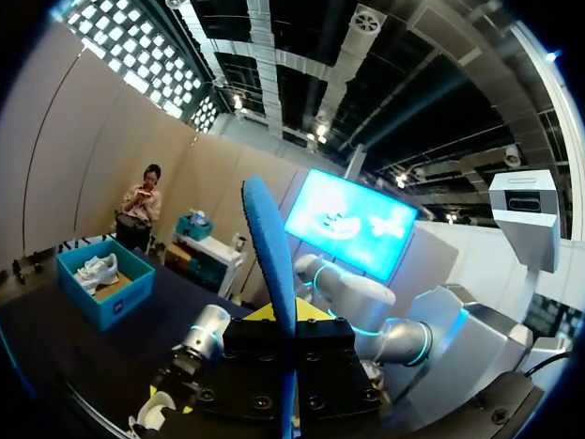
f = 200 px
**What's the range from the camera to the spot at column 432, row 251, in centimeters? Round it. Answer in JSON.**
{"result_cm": 197}

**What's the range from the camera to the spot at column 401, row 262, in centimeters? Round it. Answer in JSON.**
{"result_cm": 205}

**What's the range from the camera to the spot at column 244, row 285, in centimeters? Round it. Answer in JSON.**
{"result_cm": 227}

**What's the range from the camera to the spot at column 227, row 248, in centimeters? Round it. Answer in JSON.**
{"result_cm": 209}

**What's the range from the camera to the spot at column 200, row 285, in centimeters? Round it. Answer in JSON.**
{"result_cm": 178}

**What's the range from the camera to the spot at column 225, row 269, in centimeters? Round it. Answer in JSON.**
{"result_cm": 193}

